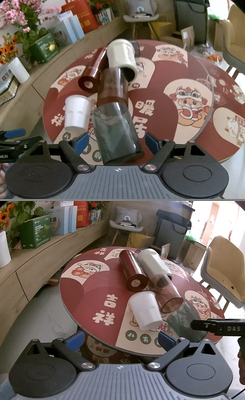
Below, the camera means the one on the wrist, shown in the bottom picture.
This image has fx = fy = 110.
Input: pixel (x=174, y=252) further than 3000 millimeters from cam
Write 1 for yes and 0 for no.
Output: 0
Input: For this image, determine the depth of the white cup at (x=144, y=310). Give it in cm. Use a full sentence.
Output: The distance from the camera to the white cup at (x=144, y=310) is 21.9 centimeters.
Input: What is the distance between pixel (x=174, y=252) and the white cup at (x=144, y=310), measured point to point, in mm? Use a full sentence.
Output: Between pixel (x=174, y=252) and the white cup at (x=144, y=310), the distance is 1800 millimeters.
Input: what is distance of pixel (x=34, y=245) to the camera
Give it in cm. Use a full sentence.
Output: The range from the camera to pixel (x=34, y=245) is 45.7 centimeters.
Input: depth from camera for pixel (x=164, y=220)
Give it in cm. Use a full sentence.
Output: The camera is separated from pixel (x=164, y=220) by 123.5 centimeters.
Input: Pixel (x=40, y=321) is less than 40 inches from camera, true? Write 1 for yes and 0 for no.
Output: 1
